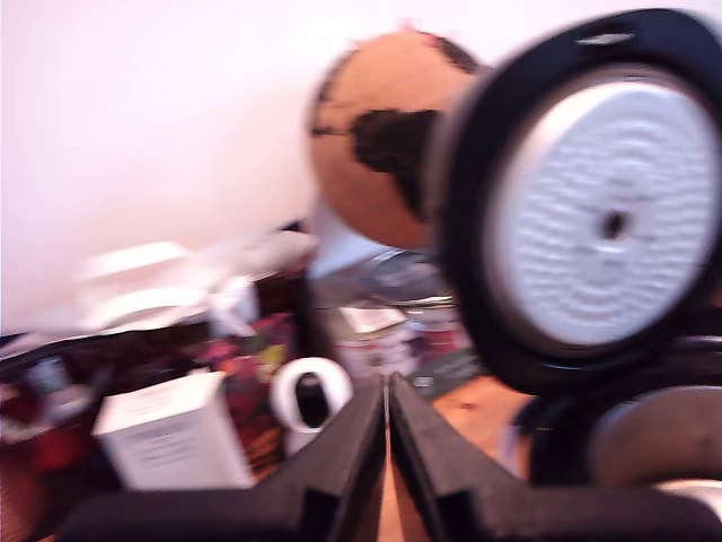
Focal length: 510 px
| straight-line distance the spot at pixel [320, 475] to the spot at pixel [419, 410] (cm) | 3 |
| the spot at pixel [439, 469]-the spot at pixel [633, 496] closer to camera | spot at pixel [633, 496] |
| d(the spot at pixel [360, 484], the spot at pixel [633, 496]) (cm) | 5 |
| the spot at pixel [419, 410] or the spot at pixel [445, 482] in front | spot at pixel [445, 482] |
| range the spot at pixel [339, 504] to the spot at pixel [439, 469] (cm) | 2 |
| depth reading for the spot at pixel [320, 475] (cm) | 8 |
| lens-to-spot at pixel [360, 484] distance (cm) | 9 |
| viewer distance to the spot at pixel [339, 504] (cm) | 7 |
